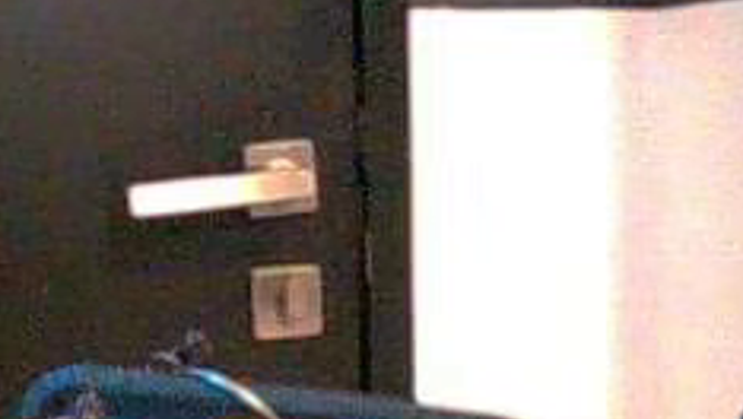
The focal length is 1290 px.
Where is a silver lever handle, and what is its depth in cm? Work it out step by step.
Position in the image: (277, 185)
Opposite edges: (127, 193), (316, 174)
Span in pixels = sqrt((316 - 127)^2 + (193 - 174)^2) = 190 px
Real span ≈ 13.2 cm
Distance from the camera = focal length * real span / span in pixels = 1290 * 13.2 / 190 = 89.6 cm
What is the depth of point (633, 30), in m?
0.956
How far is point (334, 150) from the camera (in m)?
0.907
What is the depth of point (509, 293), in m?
0.964
